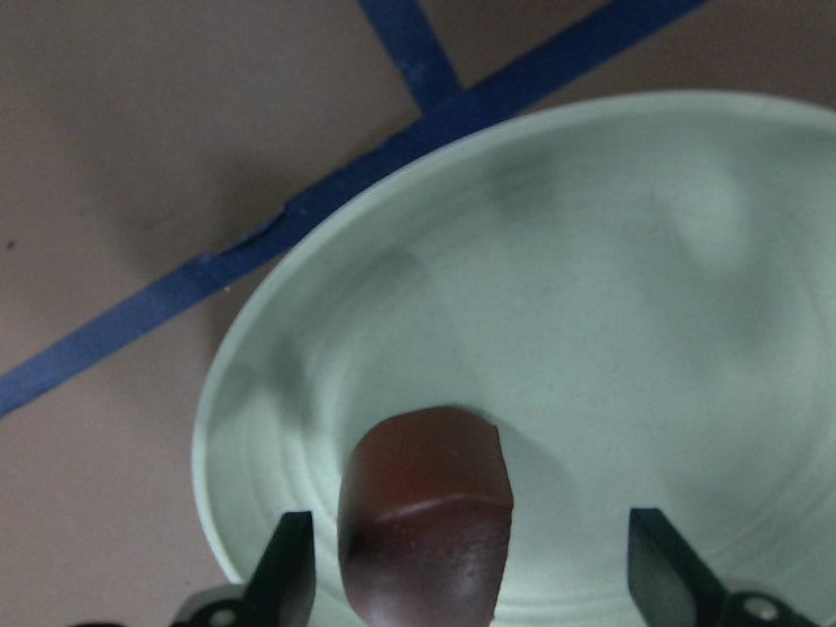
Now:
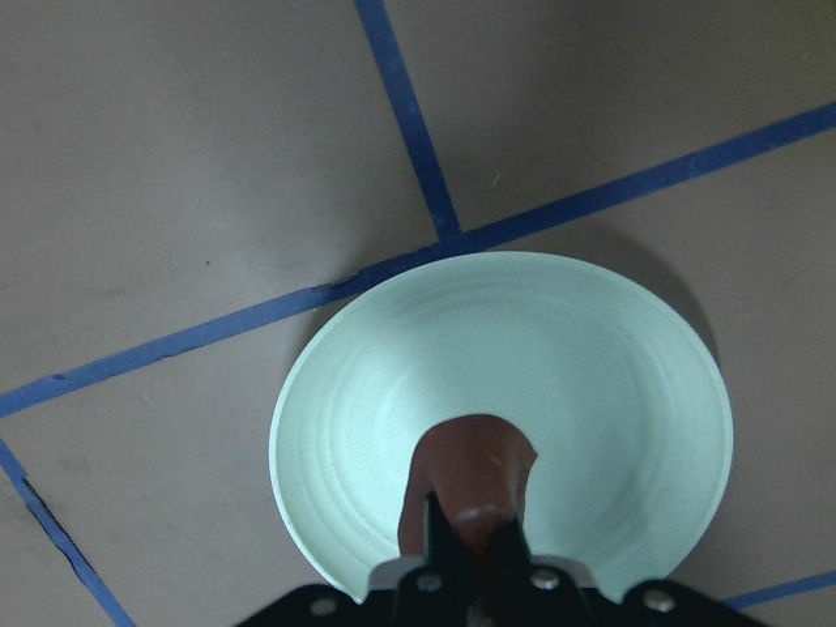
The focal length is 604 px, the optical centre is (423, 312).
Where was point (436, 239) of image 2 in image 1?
[417, 113]
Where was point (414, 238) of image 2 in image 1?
[373, 119]
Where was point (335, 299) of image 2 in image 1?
[257, 265]
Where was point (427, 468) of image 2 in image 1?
moved
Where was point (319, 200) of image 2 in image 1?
[167, 81]
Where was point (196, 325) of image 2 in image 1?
[40, 354]
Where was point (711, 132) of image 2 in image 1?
out of view
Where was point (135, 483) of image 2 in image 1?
[53, 582]
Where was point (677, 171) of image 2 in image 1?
out of view
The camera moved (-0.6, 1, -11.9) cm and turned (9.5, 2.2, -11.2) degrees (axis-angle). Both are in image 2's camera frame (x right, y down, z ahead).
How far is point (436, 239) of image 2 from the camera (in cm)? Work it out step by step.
Match in image 1: (417, 113)
Lens distortion: small
Corrected for the turn = (417, 113) rotated by (-9.5, -2.2, 11.2) degrees = (422, 219)
Disparity in y = 219 − 239 = -20 px
Pixels from centre = 219 − 312 = -93 px
Depth = (focal length × move down − pixels from centre × move ahead) / disparity = (604 × 1 − (-93) × (-11.9)) / (-20) = (604 − 1106.7) / (-20) = -502.7 / (-20) = 25.1 cm
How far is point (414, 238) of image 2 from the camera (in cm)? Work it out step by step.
Match in image 1: (373, 119)
Lens distortion: small
Corrected for the turn = (373, 119) rotated by (-9.5, -2.2, 11.2) degrees = (380, 216)
Disparity in x = 380 − 414 = -34 px
Pixels from centre = 380 − 423 = -43 px
Depth = (focal length × move right − pixels from centre × move ahead) / disparity = (604 × (-0.6) − (-43) × (-11.9)) / (-34) = (-362.4 − 511.7) / (-34) = -874.1 / (-34) = 25.7 cm
